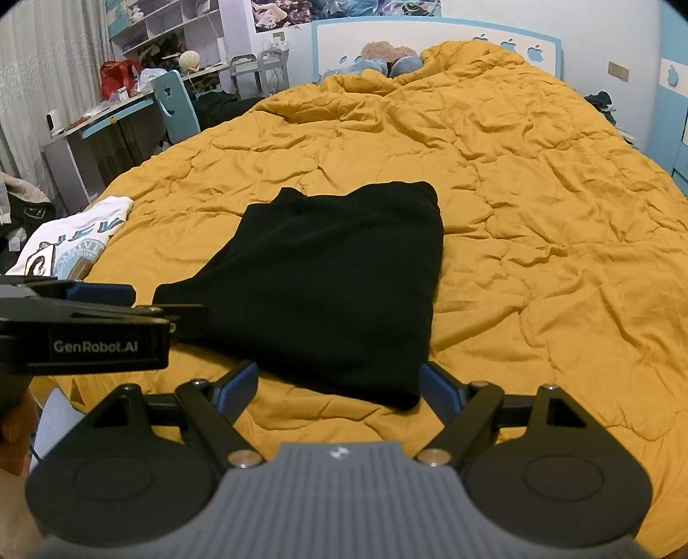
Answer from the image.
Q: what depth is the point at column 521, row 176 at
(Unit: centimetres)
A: 53.1 centimetres
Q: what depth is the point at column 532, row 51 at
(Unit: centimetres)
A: 124.6 centimetres
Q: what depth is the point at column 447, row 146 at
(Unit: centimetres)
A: 66.8 centimetres
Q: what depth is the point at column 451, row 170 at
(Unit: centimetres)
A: 59.1 centimetres
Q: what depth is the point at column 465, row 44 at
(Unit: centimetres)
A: 102.6 centimetres
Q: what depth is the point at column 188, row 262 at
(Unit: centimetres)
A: 40.3 centimetres
